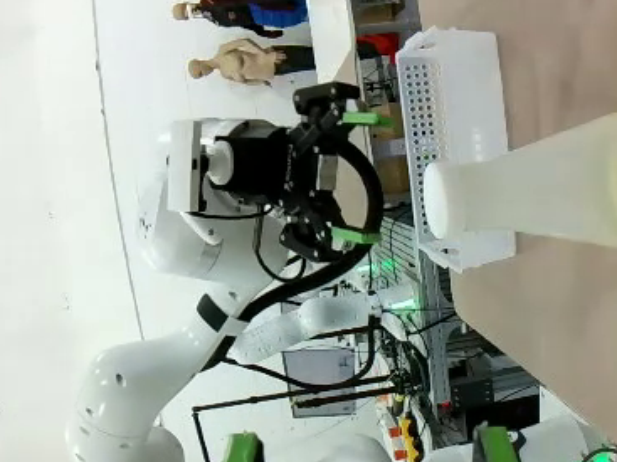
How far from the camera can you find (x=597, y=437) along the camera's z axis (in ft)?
2.506

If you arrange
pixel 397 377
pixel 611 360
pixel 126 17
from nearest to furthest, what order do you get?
pixel 611 360, pixel 397 377, pixel 126 17

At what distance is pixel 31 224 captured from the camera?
4217mm

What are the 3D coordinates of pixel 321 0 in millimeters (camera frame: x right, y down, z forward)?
(40, -834, 2102)

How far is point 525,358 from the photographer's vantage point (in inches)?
27.78

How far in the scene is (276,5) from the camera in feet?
12.374

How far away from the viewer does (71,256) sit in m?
4.293

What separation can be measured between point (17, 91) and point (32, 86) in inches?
4.83

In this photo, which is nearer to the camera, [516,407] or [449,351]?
[449,351]

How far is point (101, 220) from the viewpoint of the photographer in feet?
14.120

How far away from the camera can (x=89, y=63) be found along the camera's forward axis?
4.146 m

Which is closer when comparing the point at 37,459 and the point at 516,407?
the point at 516,407

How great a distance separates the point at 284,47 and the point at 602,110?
399.9 centimetres

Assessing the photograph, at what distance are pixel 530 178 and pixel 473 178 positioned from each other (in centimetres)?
3.9

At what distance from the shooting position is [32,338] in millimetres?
4307

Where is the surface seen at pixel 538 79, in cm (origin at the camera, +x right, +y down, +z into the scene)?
(22.7, -15.6, 56.9)

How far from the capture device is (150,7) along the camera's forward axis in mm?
4162

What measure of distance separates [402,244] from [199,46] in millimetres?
2792

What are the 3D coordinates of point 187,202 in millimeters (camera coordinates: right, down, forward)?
(-100, -25, 497)

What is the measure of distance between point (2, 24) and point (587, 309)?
4.609 meters

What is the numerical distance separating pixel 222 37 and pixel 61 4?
1244 millimetres

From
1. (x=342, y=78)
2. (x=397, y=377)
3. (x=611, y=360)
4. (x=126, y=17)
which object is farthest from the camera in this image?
(x=126, y=17)

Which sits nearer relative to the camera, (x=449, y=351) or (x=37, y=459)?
(x=449, y=351)
